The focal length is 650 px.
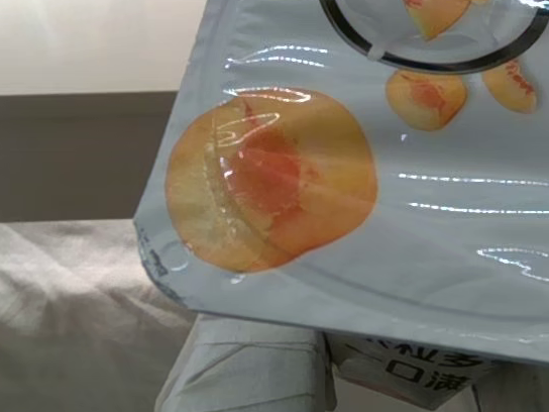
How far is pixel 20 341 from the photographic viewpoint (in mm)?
722

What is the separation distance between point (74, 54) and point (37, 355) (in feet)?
1.393

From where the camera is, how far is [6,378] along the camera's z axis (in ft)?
2.426

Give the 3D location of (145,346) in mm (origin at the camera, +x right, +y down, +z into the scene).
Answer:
(-134, 148, 706)

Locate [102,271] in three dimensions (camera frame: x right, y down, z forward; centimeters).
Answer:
(-18.0, 6.9, 71.4)

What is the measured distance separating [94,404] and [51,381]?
0.171 feet

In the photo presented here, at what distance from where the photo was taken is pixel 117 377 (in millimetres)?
723

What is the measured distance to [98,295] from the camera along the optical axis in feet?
2.306

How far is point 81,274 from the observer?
0.715 m

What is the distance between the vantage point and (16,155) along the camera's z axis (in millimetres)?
409

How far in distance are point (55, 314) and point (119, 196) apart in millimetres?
328

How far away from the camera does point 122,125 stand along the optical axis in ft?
1.285

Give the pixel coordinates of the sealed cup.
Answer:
(439, 131)

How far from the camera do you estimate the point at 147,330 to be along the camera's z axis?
701 millimetres
